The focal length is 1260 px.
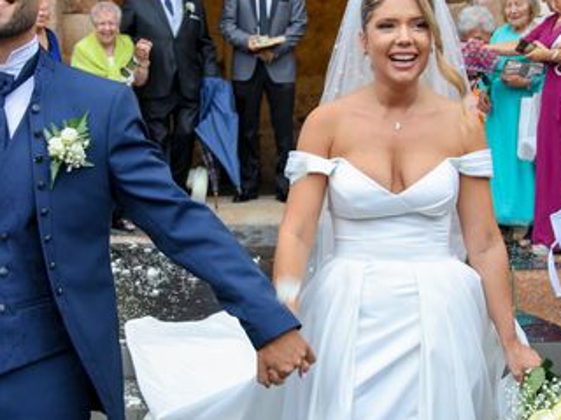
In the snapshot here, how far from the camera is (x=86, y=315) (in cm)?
307

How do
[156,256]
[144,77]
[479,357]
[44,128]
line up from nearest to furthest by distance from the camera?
[44,128], [479,357], [156,256], [144,77]

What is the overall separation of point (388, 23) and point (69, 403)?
1.51 m

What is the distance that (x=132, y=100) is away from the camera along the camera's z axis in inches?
126

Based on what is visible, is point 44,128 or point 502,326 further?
point 502,326

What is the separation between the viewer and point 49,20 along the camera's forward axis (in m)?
9.92

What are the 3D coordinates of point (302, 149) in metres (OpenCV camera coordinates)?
(0.07, -0.19, 3.88)

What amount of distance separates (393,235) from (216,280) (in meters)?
0.88

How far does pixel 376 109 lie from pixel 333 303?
0.63 metres

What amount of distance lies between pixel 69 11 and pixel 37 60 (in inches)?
303

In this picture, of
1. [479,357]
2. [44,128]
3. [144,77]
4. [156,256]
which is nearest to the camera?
[44,128]

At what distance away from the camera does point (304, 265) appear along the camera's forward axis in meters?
3.80

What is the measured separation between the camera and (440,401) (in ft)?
11.7

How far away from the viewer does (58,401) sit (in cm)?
306

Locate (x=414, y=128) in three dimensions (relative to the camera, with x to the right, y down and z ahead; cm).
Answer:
(41, -25, 385)

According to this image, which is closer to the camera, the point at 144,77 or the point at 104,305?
the point at 104,305

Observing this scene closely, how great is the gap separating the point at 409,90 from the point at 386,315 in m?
0.72

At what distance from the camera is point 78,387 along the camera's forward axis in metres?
3.12

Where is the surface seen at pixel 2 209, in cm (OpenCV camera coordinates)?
(-67, 0, 303)

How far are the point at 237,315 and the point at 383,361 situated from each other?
66 centimetres

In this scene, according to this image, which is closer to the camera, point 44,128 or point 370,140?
point 44,128

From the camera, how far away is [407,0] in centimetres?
378

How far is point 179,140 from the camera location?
1063cm
